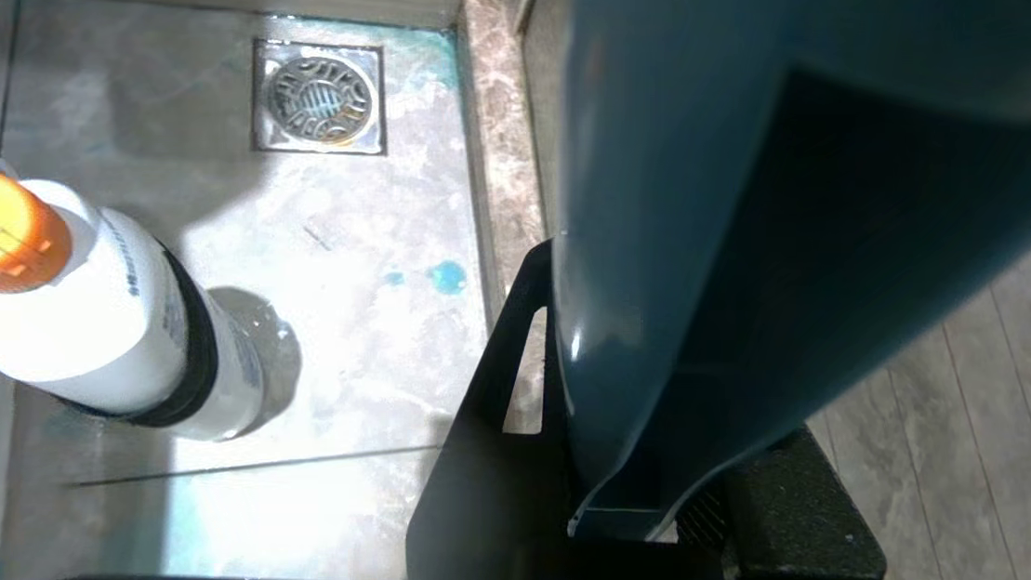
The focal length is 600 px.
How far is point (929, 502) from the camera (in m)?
0.529
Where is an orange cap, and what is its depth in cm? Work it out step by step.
Pixel: (17, 243)
Edge pixels: (16, 182), (16, 291)
Size in pixels = 291 - 182 = 109 px
Real size ≈ 3.1 cm
Depth = focal length * real size / size in pixels = 600 * 3.1 / 109 = 17.1 cm
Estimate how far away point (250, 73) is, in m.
0.469
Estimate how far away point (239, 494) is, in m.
0.387
